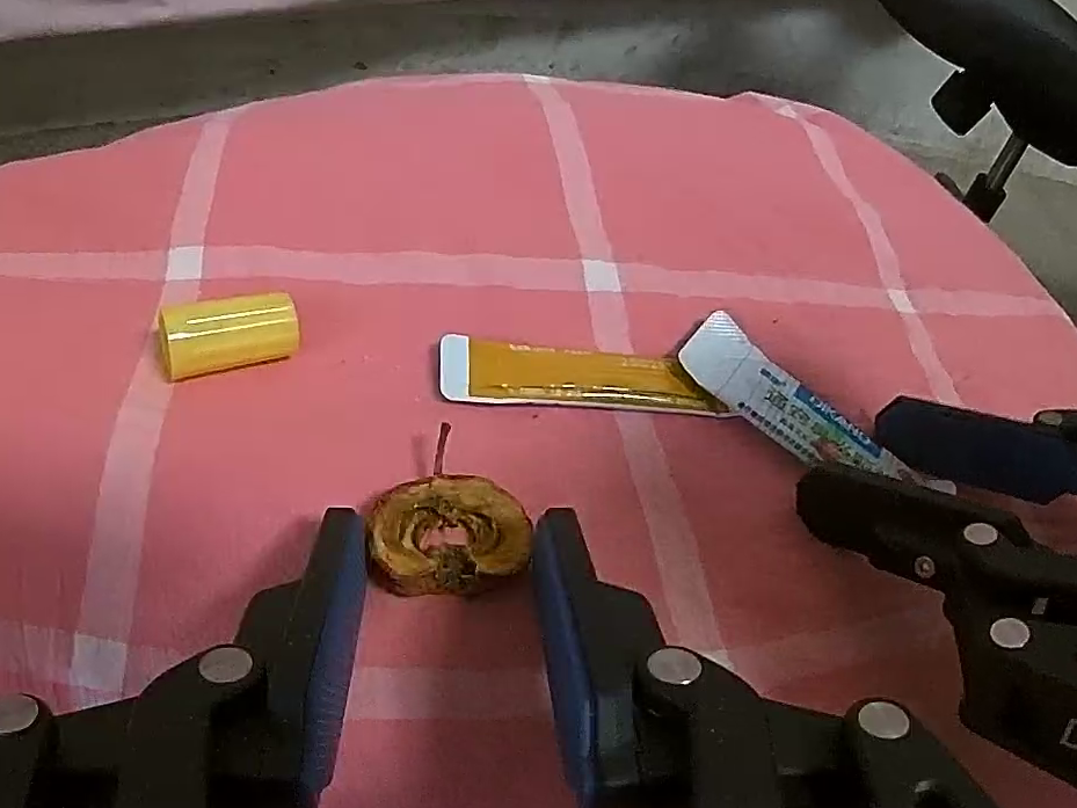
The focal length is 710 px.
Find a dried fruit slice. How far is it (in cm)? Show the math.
Location: (451, 552)
Endpoints: (396, 486), (489, 587)
Size in pixels = √((489 − 396)² + (587 − 486)²) = 137 px
Physical size ≈ 2.5 cm
Depth = focal length × physical size ÷ size in pixels = 710 × 2.5 ÷ 137 = 13.0 cm
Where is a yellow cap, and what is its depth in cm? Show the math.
Location: (231, 335)
Endpoints: (157, 346), (299, 325)
Size in pixels = √((299 − 157)² + (346 − 325)²) = 144 px
Physical size ≈ 3.1 cm
Depth = focal length × physical size ÷ size in pixels = 710 × 3.1 ÷ 144 = 15.3 cm
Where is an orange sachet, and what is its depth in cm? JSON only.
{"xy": [573, 372], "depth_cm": 15.7}
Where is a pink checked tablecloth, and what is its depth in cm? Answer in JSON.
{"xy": [729, 196], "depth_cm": 20.7}
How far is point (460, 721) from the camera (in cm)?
10.3
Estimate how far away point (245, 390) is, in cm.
14.4
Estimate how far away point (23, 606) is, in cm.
10.4
